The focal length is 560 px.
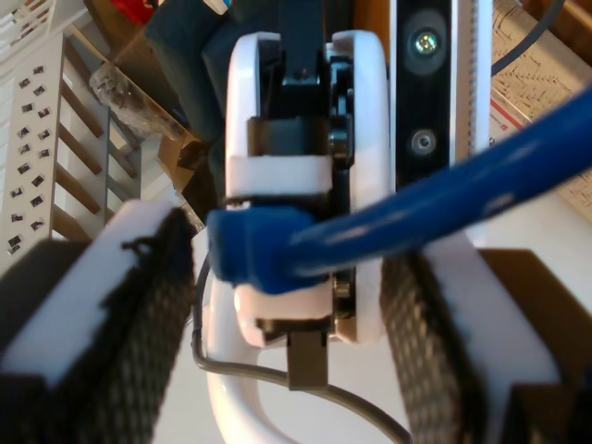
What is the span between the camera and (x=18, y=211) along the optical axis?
328.4 cm

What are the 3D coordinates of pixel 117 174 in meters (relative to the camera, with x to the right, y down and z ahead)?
(-1.441, -0.355, 4.390)

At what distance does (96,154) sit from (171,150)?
1.789 ft

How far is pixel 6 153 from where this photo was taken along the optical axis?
3.331 m

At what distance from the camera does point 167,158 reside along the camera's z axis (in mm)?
3874

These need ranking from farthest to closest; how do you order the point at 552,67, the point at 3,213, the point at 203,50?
the point at 3,213 > the point at 203,50 > the point at 552,67

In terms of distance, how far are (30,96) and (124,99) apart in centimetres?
56.9

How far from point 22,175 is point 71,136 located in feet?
1.487

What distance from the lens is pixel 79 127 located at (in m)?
3.703

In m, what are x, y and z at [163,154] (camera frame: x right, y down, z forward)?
(-0.950, -0.450, 3.847)

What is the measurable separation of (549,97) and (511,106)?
0.106m

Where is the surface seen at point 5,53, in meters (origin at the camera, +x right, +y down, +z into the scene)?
(-1.767, -0.991, 3.363)

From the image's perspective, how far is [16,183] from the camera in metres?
3.309

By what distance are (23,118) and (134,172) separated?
122.9 cm

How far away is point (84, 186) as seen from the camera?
12.987 ft

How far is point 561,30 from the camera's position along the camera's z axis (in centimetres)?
142.0

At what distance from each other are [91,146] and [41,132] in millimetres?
553

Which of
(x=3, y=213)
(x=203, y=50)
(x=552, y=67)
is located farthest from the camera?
(x=3, y=213)

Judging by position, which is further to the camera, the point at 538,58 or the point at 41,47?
the point at 41,47

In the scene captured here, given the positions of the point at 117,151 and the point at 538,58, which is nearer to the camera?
the point at 538,58

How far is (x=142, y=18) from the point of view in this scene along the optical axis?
120.50 inches

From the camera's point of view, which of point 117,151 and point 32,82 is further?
point 117,151

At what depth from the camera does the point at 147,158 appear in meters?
4.470
